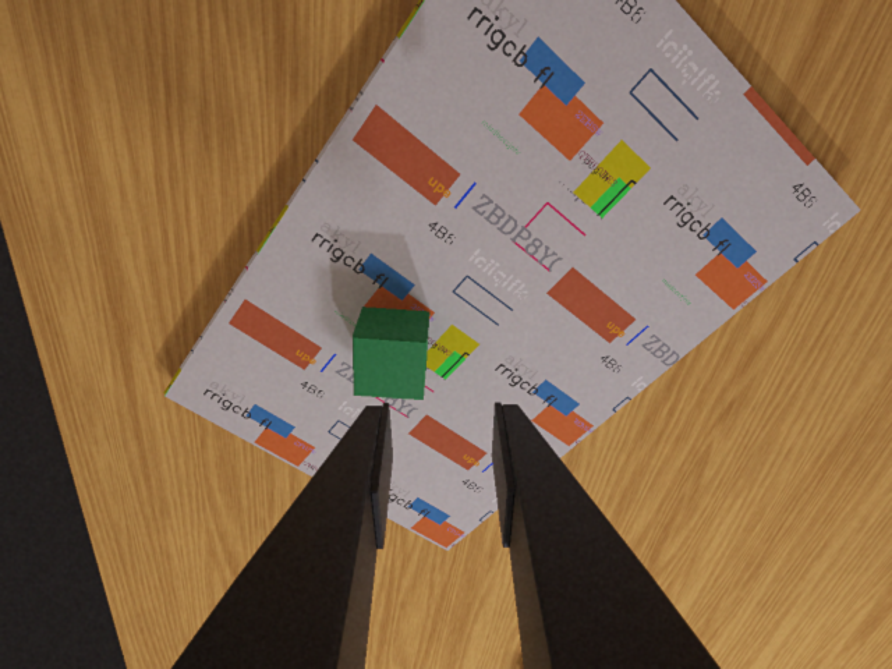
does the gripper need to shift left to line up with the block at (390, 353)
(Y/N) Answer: Y.
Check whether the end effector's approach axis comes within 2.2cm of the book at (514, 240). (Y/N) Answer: N.
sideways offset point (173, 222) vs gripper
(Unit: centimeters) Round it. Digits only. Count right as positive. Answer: -9
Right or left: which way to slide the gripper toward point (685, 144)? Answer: right
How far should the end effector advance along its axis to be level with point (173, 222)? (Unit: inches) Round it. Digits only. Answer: 3
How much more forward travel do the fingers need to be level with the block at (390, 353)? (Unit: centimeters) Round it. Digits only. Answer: 4
